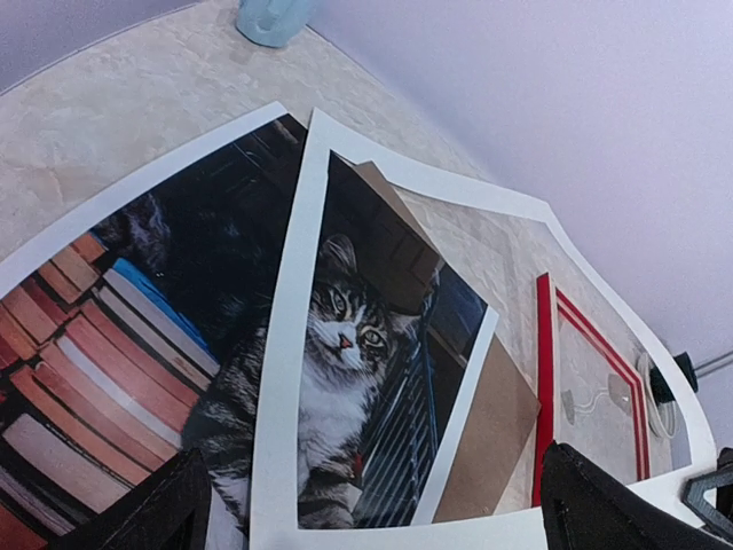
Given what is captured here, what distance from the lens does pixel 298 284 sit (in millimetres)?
267

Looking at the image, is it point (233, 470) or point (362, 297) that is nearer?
point (233, 470)

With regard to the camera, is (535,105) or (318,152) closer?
(318,152)

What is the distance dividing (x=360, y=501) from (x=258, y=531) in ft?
0.222

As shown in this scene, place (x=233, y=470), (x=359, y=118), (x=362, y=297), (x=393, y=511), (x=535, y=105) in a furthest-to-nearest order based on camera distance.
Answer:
(x=535, y=105) → (x=359, y=118) → (x=362, y=297) → (x=393, y=511) → (x=233, y=470)

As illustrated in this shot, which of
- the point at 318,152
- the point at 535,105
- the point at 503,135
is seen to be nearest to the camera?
the point at 318,152

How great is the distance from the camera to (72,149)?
0.653ft

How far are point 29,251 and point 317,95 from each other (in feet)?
1.031

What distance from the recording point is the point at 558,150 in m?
0.524

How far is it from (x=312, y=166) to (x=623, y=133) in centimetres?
45.0

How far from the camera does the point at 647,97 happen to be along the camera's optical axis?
424 mm

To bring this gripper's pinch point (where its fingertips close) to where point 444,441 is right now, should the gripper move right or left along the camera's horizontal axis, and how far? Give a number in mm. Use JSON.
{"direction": "right", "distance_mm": 57}

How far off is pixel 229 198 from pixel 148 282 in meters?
0.087

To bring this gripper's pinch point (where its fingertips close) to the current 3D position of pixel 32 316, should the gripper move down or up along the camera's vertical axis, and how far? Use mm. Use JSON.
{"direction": "up", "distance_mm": 30}

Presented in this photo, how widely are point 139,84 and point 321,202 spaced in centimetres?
17.6

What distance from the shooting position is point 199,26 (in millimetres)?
328

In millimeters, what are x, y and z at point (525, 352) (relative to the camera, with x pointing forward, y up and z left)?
(409, -82, -170)

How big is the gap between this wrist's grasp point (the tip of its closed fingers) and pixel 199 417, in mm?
130

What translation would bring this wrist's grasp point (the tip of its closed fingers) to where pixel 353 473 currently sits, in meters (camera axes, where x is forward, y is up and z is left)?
(0.132, -0.069, 0.010)

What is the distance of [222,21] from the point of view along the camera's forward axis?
0.355 meters

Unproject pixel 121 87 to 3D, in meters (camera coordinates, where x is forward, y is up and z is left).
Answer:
(0.241, 0.140, 0.183)

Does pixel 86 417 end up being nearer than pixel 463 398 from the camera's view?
Yes

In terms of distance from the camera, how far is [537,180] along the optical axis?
0.568m

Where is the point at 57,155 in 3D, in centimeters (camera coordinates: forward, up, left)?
(19.2, 7.5, 19.2)

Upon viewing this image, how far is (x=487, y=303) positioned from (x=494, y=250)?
9.2cm

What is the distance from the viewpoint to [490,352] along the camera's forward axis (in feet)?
1.209

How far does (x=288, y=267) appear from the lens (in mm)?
268
